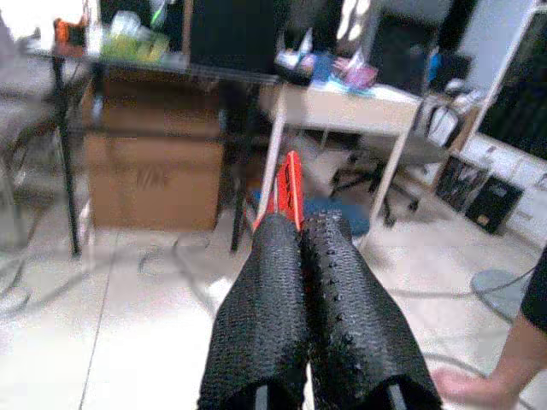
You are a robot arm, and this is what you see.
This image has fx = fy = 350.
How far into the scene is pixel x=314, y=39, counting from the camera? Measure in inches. 49.8in
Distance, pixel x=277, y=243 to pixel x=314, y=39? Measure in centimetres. 134.4cm
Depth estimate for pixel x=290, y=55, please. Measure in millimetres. 1291mm
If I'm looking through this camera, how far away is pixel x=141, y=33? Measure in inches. 39.7in
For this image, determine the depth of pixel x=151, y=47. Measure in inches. 39.6in
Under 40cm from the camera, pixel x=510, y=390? no
